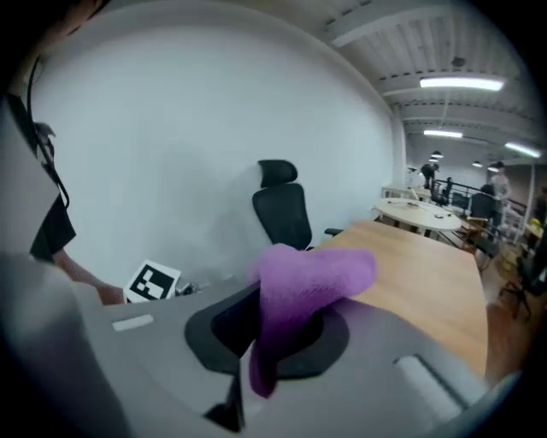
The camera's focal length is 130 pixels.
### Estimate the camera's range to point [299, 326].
around 64 millimeters

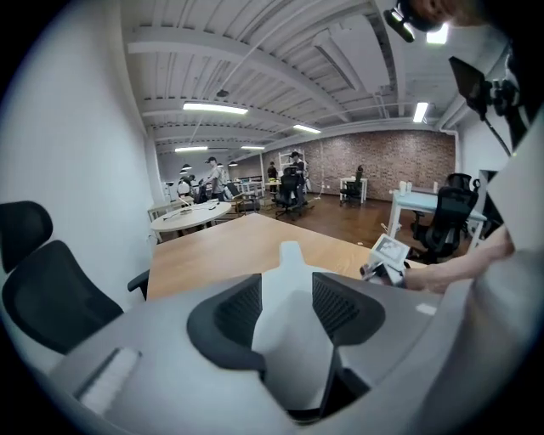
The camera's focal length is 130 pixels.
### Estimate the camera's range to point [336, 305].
around 68 millimeters

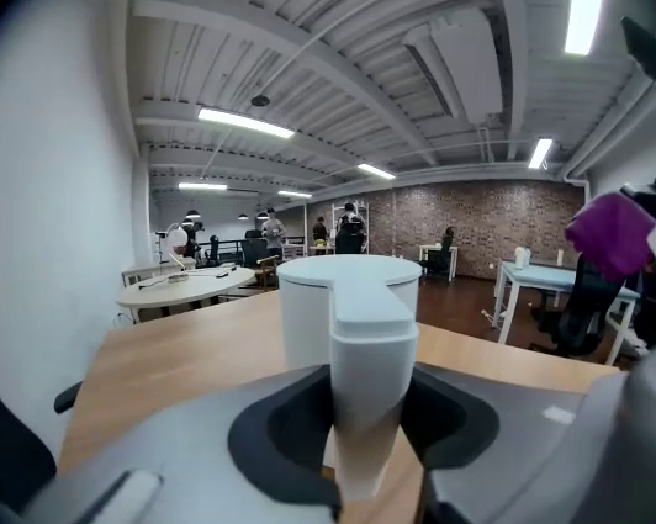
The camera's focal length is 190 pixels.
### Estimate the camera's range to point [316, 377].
around 80 millimeters

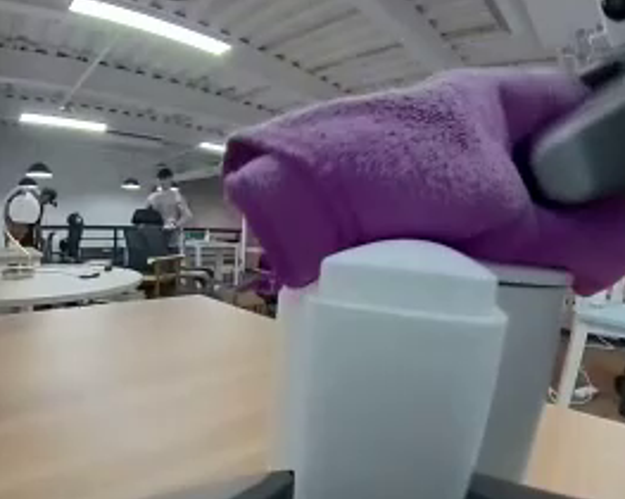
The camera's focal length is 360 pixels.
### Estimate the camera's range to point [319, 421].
around 75 millimeters

